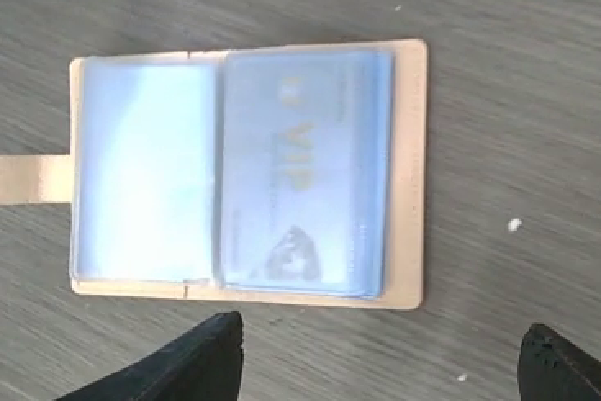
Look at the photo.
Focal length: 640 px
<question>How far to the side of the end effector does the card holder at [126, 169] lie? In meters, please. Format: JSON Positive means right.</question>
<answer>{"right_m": -0.109}</answer>
